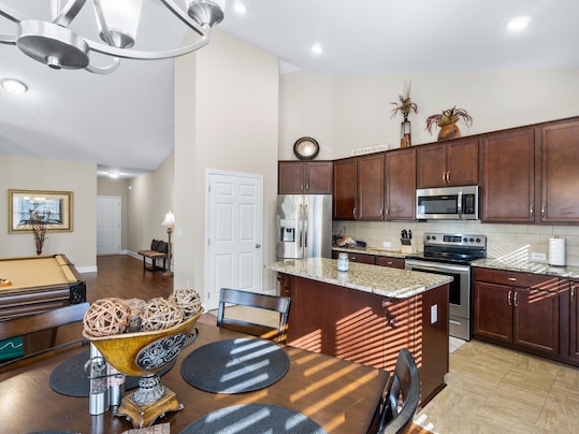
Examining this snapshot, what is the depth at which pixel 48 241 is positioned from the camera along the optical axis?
6973mm

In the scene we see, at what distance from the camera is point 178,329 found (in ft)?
2.73

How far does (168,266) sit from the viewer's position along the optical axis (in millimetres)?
7741

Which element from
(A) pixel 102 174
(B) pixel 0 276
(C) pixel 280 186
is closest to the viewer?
(B) pixel 0 276

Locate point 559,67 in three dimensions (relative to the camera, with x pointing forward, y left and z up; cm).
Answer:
(335, -282, 157)

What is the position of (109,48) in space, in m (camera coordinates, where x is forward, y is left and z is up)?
(1.27, 0.74, 0.69)

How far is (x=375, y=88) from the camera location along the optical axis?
4913 millimetres

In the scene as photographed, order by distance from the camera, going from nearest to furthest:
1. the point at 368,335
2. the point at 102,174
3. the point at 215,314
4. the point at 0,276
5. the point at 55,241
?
the point at 368,335 < the point at 0,276 < the point at 215,314 < the point at 55,241 < the point at 102,174

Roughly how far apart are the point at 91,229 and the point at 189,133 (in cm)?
488

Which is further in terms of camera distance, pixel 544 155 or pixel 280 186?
pixel 280 186

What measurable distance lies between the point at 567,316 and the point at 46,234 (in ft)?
29.3

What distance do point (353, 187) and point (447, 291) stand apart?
259cm

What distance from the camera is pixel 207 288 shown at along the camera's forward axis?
4320 mm

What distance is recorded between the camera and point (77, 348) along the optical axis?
4.56ft

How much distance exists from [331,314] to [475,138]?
105 inches

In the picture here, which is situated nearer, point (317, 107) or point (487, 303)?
point (487, 303)

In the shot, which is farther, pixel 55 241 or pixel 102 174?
pixel 102 174

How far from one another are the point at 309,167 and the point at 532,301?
3.32 m

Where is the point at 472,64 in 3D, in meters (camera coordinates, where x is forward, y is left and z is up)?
(3.82, -2.19, 1.83)

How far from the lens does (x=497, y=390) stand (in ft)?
8.09

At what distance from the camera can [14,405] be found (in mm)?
922

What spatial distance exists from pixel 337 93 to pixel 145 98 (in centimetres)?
334

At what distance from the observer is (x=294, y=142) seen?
5.47m
